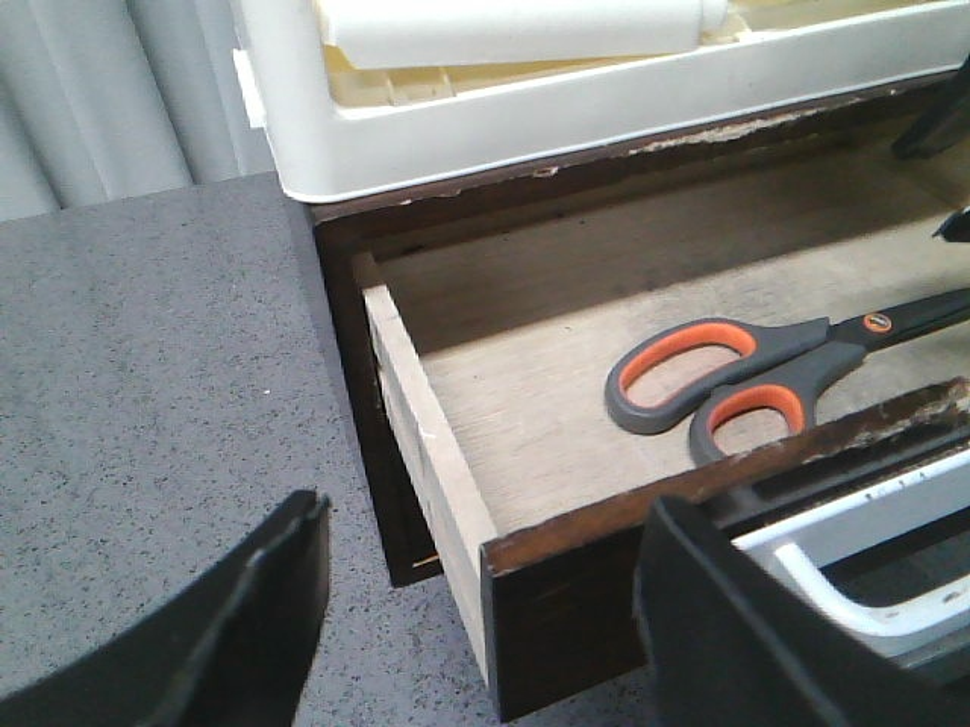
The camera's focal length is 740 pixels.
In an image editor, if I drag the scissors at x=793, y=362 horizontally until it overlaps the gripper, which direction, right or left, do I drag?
left
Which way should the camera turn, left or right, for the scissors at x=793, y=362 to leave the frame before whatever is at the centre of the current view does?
left
